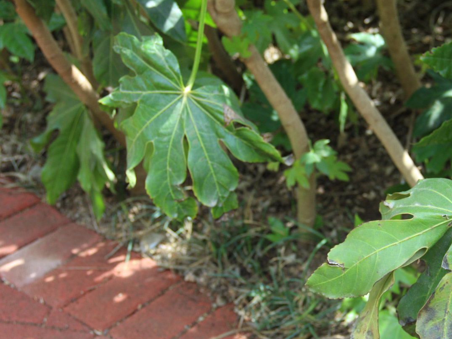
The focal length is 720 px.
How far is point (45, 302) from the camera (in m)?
1.218
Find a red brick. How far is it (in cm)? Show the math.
Position in the image: (83, 273)
Opposite edges: (28, 293), (137, 255)
Span in pixels = √((137 - 28)² + (293 - 255)²) = 115 px
Real span ≈ 20.3 cm
Depth = focal length × real span / span in pixels = 720 × 20.3 / 115 = 127.1 cm
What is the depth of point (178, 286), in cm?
127.6
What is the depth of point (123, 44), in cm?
89.9
